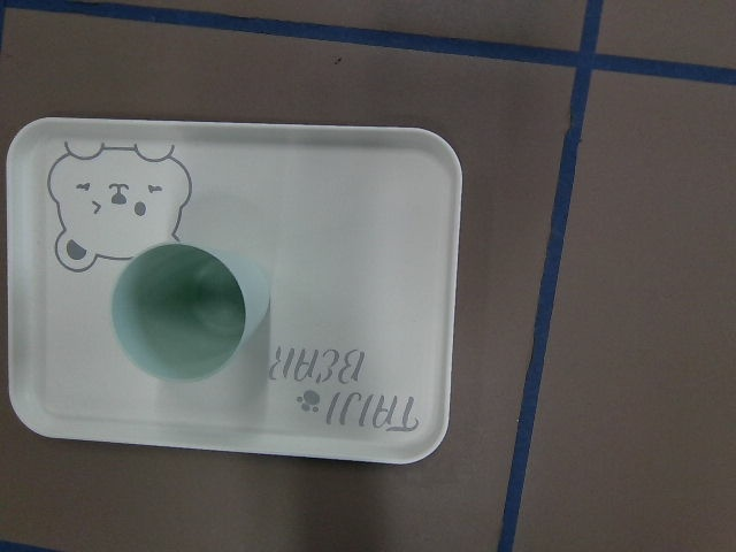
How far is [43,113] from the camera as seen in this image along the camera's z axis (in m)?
0.370

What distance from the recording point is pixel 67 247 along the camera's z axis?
372 millimetres

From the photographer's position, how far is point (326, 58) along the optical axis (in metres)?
0.353

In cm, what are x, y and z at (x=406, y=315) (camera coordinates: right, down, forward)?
(2.5, 2.8, 35.9)

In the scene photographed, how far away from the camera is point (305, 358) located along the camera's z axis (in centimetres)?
36.7

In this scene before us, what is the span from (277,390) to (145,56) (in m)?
0.246

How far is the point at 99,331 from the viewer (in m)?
0.376

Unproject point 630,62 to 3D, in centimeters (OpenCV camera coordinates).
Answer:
(16.7, -13.6, 34.0)

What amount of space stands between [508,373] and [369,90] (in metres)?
0.211

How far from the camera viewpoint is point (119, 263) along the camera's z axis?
0.372 m

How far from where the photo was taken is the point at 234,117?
1.181ft

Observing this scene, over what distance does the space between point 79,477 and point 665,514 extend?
41.2cm

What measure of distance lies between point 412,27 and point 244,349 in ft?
0.800

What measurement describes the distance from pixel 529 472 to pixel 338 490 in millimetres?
132

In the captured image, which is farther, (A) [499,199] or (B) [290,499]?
(B) [290,499]

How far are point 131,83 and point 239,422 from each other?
0.246 meters

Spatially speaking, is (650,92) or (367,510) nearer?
(650,92)

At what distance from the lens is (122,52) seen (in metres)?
0.363

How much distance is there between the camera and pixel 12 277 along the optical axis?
369 mm

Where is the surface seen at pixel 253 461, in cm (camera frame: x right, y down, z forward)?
(-8.2, 13.2, 37.6)
